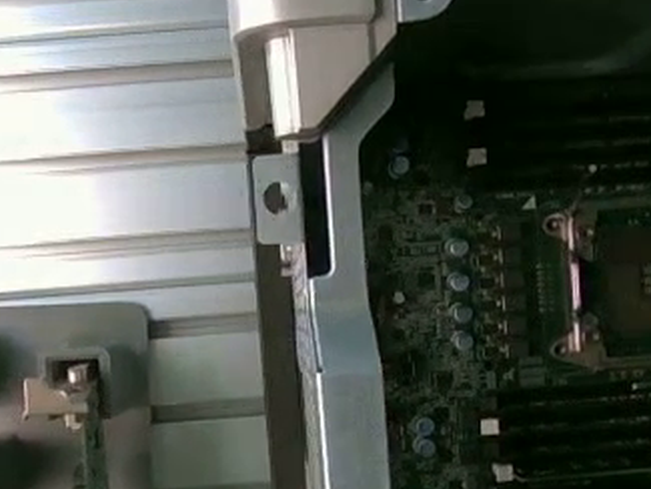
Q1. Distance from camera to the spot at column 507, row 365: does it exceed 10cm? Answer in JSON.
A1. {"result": true}

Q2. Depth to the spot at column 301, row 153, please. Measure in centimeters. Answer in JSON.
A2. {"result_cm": 22.0}

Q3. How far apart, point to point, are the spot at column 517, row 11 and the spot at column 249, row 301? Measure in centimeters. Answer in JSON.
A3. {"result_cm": 17.5}

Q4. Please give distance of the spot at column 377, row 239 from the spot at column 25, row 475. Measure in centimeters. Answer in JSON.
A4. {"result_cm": 19.5}

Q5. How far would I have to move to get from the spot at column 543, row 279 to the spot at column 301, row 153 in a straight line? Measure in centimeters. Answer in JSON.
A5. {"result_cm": 17.5}

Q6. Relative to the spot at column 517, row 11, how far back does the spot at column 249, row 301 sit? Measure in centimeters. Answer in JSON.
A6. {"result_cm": 11.0}

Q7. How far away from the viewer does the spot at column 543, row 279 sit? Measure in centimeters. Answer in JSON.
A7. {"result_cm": 35.6}

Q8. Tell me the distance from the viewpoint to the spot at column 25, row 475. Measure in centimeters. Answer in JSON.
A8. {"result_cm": 34.9}

